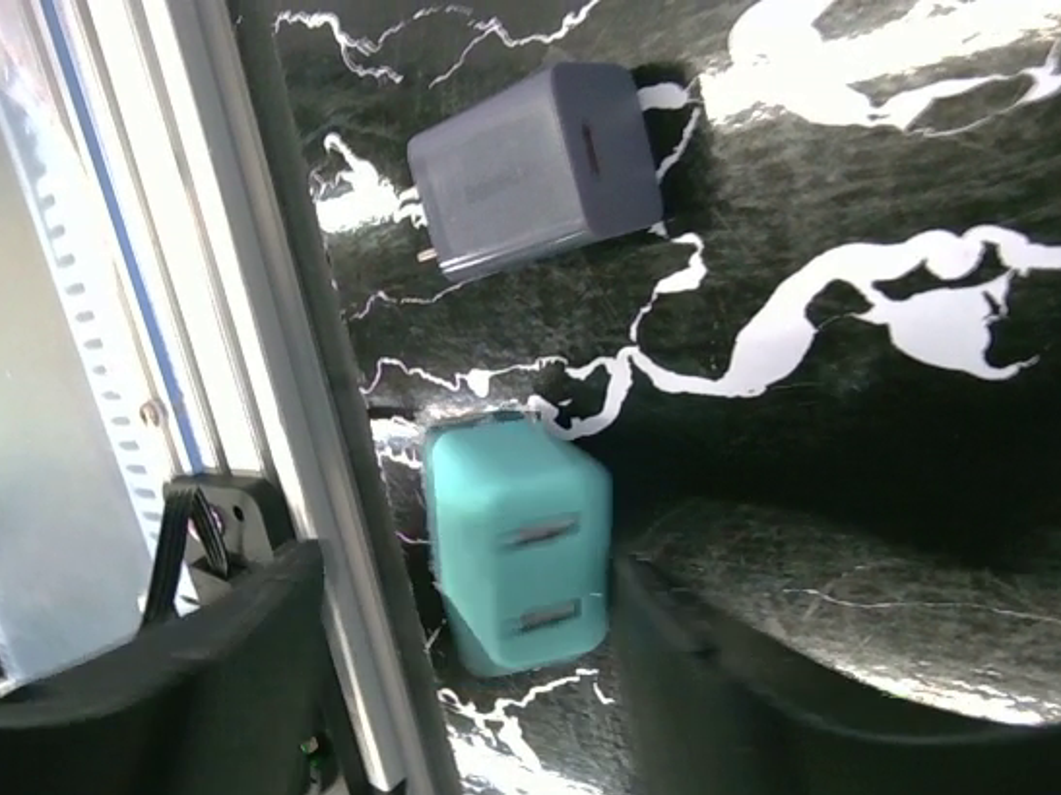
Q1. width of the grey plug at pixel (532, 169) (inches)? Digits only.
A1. 1

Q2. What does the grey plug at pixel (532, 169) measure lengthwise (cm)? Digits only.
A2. 4

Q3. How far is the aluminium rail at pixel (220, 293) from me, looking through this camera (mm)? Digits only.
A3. 239

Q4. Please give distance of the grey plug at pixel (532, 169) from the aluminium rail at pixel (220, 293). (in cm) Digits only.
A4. 15

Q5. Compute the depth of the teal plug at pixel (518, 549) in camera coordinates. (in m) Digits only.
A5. 0.14

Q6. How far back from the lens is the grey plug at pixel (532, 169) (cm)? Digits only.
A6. 12

